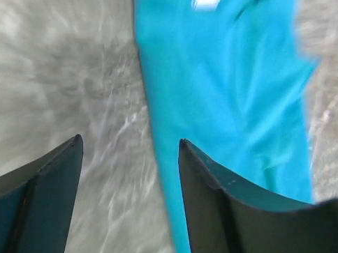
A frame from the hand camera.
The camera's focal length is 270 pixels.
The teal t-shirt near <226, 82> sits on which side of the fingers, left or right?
Hmm, right.
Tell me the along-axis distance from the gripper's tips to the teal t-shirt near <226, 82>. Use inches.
It's 5.4 inches.
